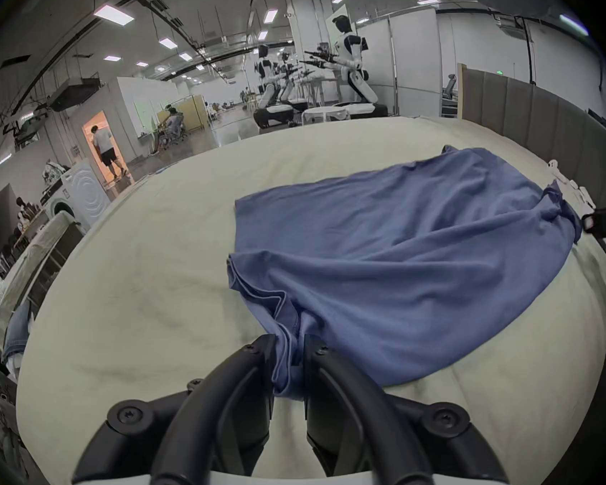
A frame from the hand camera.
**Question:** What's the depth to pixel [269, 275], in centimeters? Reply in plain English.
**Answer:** From the viewpoint of this photo, pixel [269, 275] is 18.7 centimeters away.

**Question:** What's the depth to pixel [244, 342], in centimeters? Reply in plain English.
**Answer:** From the viewpoint of this photo, pixel [244, 342] is 15.8 centimeters away.

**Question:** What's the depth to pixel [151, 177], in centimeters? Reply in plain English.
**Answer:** From the viewpoint of this photo, pixel [151, 177] is 71.6 centimeters away.

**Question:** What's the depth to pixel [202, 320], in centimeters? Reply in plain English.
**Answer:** From the viewpoint of this photo, pixel [202, 320] is 17.9 centimeters away.

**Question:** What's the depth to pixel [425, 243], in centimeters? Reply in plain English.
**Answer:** From the viewpoint of this photo, pixel [425, 243] is 18.6 centimeters away.

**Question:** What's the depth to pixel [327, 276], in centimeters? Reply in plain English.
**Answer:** From the viewpoint of this photo, pixel [327, 276] is 17.9 centimeters away.

